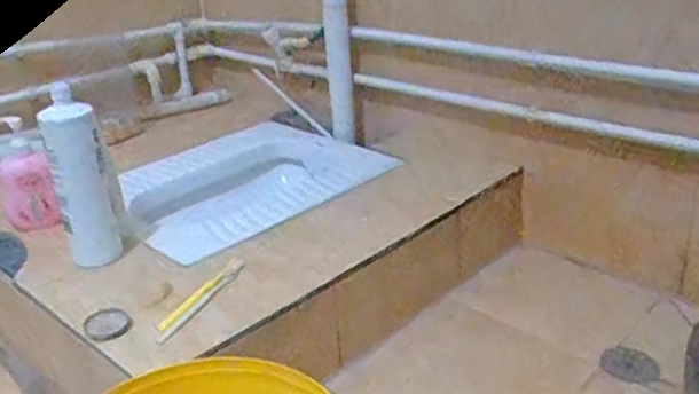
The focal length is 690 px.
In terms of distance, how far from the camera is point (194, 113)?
197.2cm

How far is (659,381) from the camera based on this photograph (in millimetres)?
976

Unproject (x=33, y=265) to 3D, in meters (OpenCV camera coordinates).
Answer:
(-0.488, 0.105, 1.075)

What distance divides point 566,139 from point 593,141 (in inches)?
2.53

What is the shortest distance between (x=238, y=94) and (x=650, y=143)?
4.040ft

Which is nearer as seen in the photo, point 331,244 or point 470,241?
point 331,244

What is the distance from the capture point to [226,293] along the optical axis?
972 mm

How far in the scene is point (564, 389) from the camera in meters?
0.94

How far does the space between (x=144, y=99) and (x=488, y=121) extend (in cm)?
101.9

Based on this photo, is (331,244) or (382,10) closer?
(331,244)

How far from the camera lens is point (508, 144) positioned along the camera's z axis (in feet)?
4.53

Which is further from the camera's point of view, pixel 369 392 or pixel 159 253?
pixel 159 253

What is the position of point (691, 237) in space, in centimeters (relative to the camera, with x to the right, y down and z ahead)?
(60.7, 7.2, 123.4)

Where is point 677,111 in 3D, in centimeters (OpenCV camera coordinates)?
(49.3, -12.8, 104.3)

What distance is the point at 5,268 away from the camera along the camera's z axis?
107.3 centimetres

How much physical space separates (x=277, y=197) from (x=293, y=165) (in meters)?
0.26

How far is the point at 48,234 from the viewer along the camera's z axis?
1154 mm

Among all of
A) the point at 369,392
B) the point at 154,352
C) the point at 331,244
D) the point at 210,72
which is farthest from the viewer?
the point at 210,72

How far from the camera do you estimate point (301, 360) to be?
961mm

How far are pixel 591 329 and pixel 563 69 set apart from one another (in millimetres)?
447

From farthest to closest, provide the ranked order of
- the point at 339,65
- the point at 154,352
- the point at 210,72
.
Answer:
1. the point at 210,72
2. the point at 339,65
3. the point at 154,352

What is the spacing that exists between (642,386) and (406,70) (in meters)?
0.83

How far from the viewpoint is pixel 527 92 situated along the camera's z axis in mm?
1317
